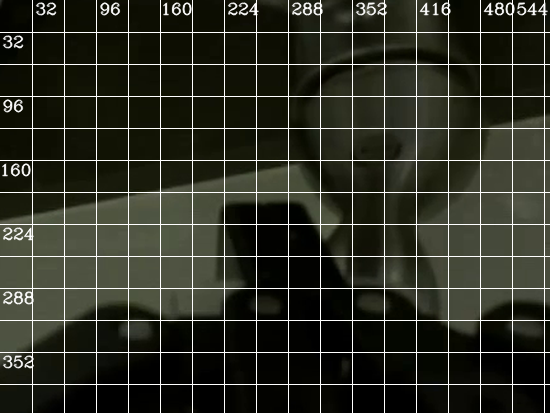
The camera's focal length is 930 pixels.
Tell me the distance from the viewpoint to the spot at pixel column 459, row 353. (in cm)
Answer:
12.5cm
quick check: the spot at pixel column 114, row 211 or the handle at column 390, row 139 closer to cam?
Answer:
The handle at column 390, row 139
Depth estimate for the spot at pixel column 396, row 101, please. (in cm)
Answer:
24.2cm
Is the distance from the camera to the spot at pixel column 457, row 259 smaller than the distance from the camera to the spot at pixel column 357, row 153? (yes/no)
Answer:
No
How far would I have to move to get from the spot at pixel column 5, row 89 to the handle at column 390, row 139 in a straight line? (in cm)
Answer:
23.0cm
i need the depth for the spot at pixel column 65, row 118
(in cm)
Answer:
39.5cm
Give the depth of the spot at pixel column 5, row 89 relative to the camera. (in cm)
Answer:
40.7cm
